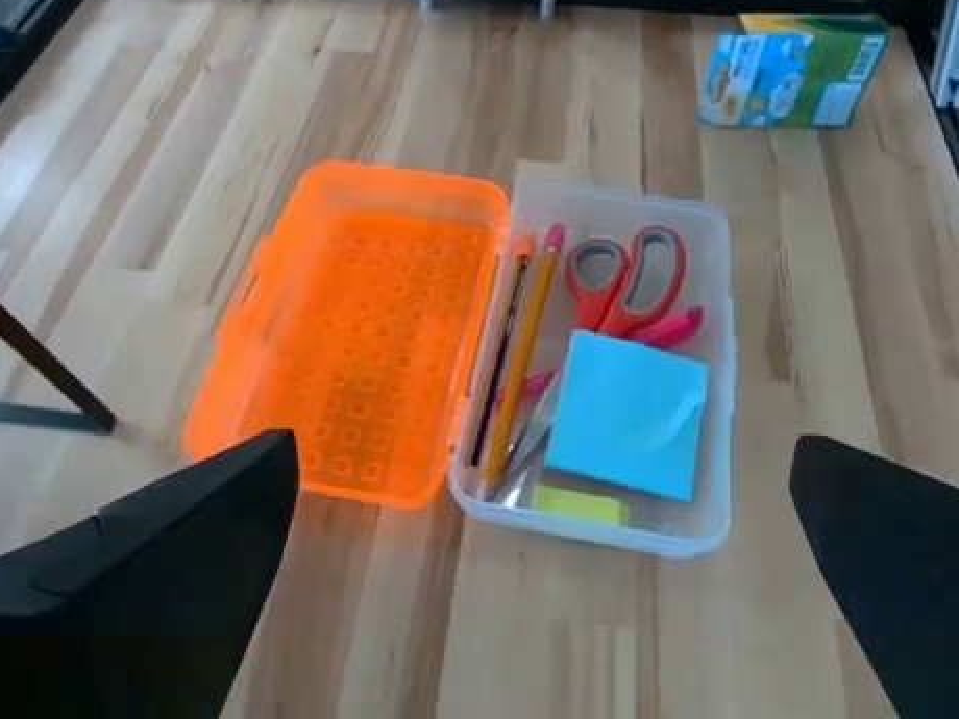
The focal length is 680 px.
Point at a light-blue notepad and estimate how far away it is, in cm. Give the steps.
Location: (626, 428)
Edges: (559, 400), (700, 430)
Apparent size = √((700 - 559)² + (430 - 400)²) = 144 px
Real size ≈ 7.6 cm
Depth = focal length × real size / apparent size = 680 × 7.6 / 144 = 35.9 cm
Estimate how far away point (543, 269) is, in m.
0.418
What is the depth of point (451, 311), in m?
0.417
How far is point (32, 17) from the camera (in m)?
0.565
